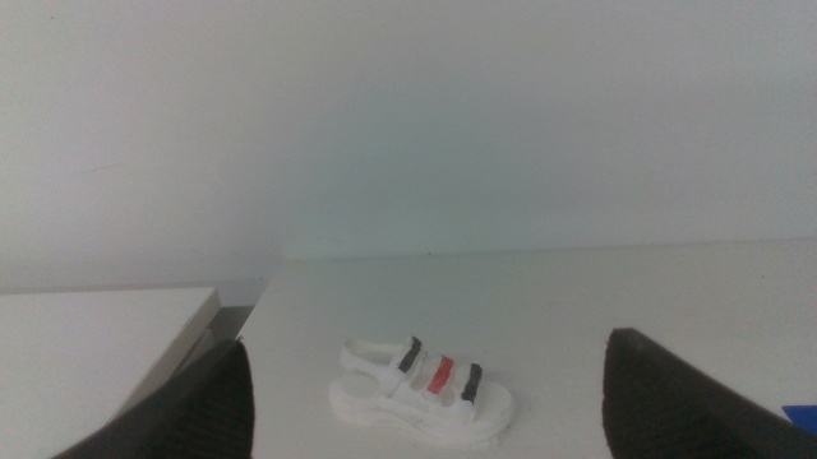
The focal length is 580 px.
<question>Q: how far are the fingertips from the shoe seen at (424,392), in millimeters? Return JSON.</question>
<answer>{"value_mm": 272}</answer>
